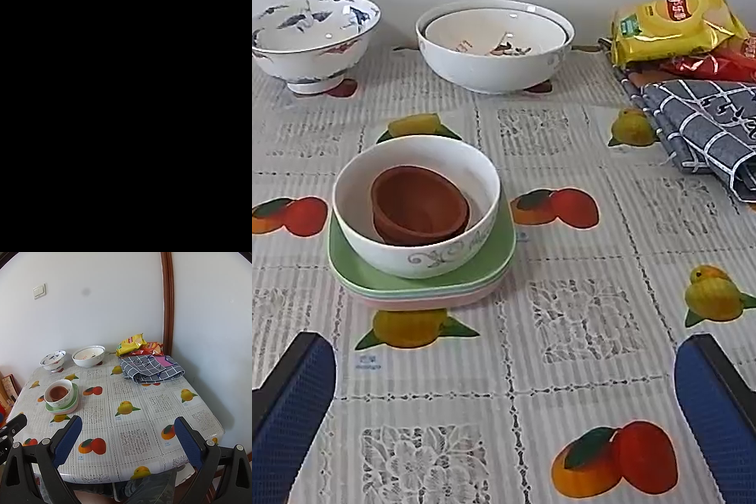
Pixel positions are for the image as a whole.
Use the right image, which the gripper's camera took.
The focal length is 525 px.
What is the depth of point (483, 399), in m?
0.332
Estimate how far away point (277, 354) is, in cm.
34.0
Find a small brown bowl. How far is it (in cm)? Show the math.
Pixel: (419, 201)
Endpoints: (372, 206), (468, 206)
Size in pixels = 468 - 372 = 96 px
Physical size ≈ 7.2 cm
Distance = focal length × physical size / size in pixels = 525 × 7.2 / 96 = 39.4 cm
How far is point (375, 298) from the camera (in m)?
0.352
